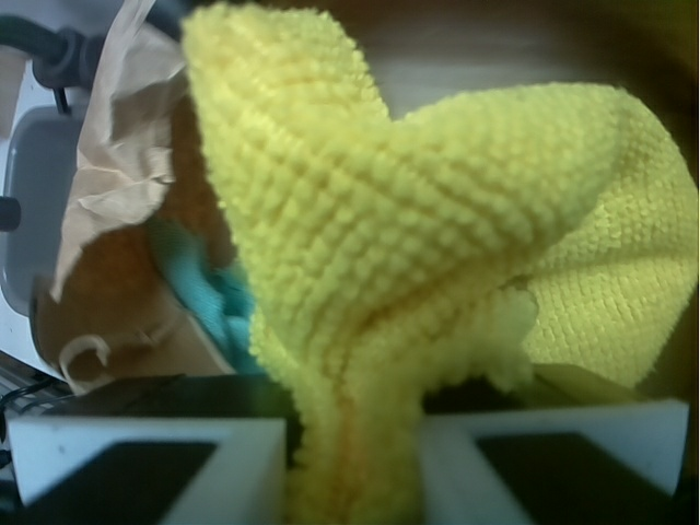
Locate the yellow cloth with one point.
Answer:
(438, 252)

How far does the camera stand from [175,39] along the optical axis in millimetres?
104
